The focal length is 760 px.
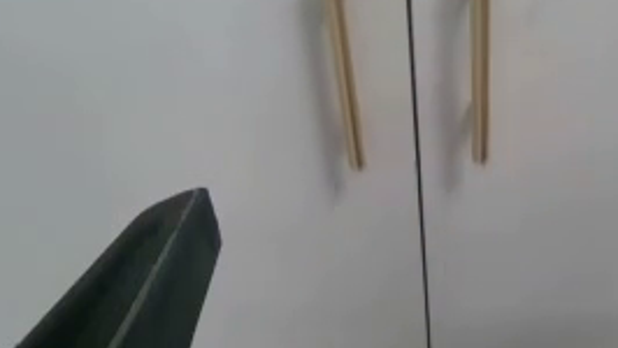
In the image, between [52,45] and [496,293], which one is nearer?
[52,45]

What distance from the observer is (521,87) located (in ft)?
1.594

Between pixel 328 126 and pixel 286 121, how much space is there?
2.7 centimetres

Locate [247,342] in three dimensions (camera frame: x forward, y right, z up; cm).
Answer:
(66.5, -5.1, -14.6)

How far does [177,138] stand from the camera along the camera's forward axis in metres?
0.527

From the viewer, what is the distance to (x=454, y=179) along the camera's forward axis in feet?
1.771

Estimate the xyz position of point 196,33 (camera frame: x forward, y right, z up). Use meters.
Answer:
(0.476, -0.064, 0.082)

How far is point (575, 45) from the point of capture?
0.464 meters

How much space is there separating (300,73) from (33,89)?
6.44 inches

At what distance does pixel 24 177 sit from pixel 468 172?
0.991ft

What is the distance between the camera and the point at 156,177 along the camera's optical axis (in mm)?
549

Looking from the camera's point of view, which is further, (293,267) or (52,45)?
(293,267)

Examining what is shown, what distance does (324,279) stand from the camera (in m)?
0.612

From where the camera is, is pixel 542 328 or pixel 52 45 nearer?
pixel 52 45

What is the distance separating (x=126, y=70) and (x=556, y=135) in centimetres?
28.0

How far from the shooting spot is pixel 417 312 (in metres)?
0.635

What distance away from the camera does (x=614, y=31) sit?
455 mm

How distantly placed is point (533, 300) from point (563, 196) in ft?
0.392

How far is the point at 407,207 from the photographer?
55.8cm

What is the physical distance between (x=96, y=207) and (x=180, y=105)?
112 millimetres

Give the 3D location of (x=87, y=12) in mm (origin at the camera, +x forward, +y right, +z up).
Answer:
(472, -123, 91)
